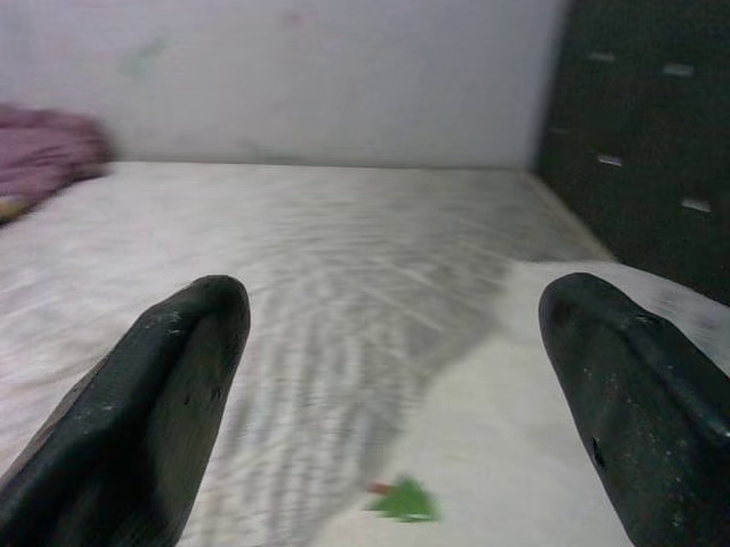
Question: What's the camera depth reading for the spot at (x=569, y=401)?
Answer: Around 9.2 centimetres.

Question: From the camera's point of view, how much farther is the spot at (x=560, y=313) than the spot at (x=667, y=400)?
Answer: Around 3.3 centimetres.

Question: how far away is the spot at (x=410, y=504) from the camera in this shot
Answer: Around 31.5 centimetres.

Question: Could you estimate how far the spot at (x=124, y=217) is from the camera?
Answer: Around 100.0 centimetres.

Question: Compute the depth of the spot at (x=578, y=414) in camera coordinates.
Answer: Around 8.8 centimetres.

